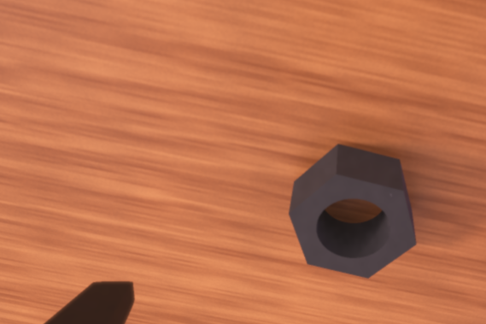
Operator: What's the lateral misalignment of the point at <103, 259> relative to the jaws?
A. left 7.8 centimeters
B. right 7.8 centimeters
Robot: A.
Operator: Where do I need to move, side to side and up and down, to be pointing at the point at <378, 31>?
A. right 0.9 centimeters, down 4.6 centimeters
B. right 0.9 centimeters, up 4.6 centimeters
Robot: B.
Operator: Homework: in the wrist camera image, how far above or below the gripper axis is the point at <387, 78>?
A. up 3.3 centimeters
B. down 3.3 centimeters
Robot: A.
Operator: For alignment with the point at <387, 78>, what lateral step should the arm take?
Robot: Right 1.2 centimeters
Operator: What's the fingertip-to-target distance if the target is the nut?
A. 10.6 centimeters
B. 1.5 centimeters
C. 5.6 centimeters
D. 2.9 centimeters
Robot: C.
